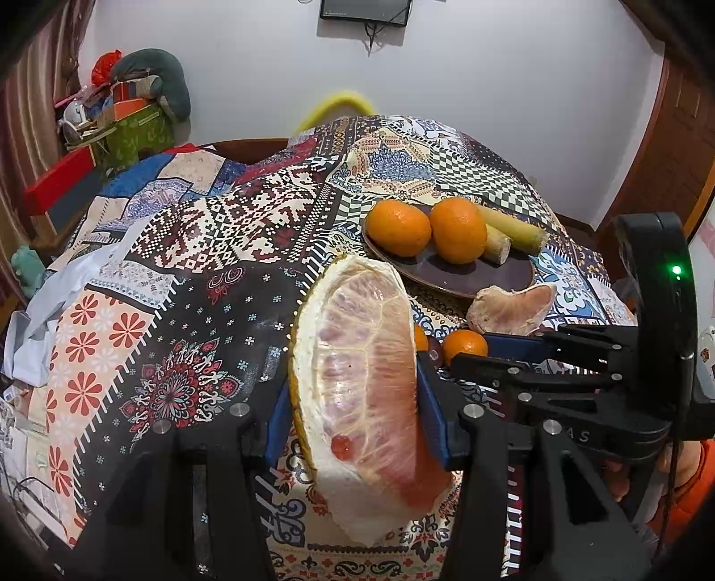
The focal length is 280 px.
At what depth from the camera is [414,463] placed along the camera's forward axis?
0.277ft

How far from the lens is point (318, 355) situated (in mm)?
91

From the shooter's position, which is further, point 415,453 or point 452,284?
point 452,284

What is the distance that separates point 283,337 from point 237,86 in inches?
59.03

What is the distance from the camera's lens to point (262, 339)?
0.166 m

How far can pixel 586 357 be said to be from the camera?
0.131 metres

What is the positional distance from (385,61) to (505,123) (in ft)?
2.502

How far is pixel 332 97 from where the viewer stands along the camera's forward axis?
1153 millimetres

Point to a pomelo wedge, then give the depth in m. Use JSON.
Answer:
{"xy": [362, 384], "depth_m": 0.092}

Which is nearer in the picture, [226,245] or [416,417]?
[416,417]

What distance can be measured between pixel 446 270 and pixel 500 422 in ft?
0.680

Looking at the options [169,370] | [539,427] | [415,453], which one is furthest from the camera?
[169,370]

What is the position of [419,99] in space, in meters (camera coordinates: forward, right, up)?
(1.157, 0.320, 0.980)

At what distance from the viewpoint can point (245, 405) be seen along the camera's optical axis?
0.077 meters

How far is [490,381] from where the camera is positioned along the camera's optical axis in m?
0.140

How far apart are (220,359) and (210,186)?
0.728 m

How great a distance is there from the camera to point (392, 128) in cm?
49.5

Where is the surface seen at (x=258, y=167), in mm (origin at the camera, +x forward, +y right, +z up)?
(508, -207, 252)
